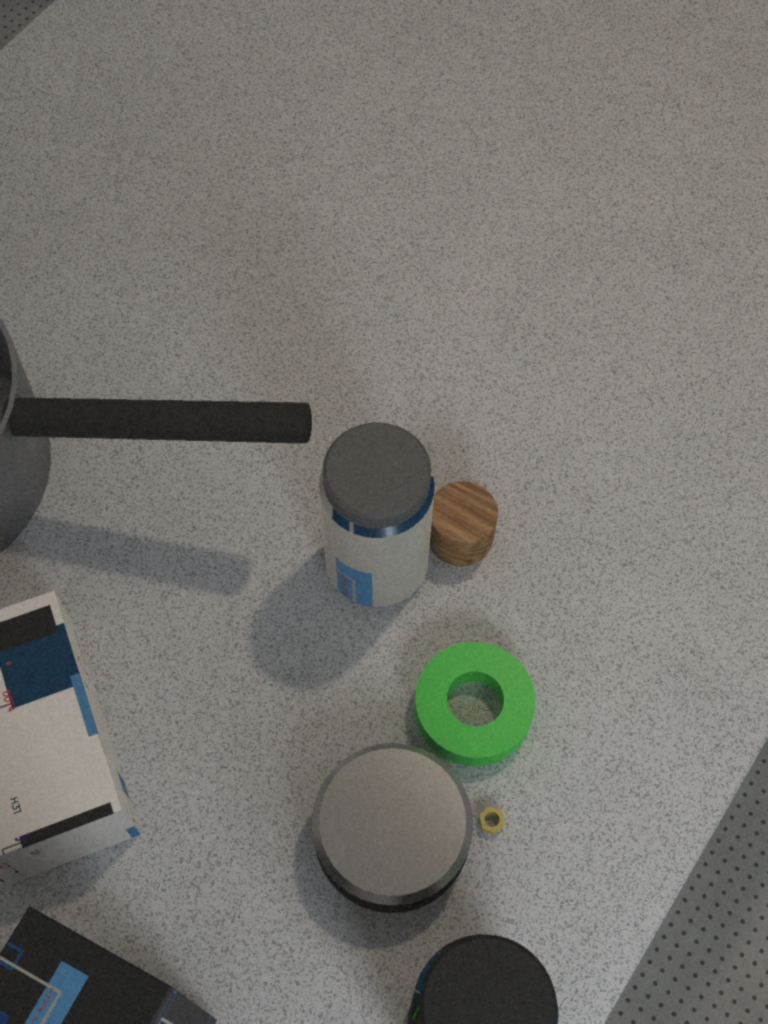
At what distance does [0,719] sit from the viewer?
68.2cm

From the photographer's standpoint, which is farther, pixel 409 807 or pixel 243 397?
pixel 243 397

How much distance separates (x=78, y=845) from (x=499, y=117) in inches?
22.64

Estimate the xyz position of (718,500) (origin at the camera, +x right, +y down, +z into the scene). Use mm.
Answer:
(206, -7, 807)

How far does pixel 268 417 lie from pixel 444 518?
0.431 ft

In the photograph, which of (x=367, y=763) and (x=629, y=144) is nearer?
(x=367, y=763)

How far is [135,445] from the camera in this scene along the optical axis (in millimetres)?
822

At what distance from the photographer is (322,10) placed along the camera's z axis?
98.2 cm

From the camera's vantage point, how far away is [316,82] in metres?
0.951

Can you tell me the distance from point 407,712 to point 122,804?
0.169 meters

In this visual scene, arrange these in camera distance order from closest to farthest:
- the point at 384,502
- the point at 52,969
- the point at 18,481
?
the point at 52,969
the point at 384,502
the point at 18,481

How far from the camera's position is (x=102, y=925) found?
0.697 meters

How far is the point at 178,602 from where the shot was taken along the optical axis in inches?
30.56

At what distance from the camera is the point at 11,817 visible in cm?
66.0

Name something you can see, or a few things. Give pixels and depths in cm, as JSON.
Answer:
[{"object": "can", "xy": [392, 827], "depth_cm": 68.5}]

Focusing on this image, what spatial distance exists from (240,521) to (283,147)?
292mm

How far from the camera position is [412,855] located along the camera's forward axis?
67.9 centimetres

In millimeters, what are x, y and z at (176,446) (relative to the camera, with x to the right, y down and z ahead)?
(-130, -41, 822)
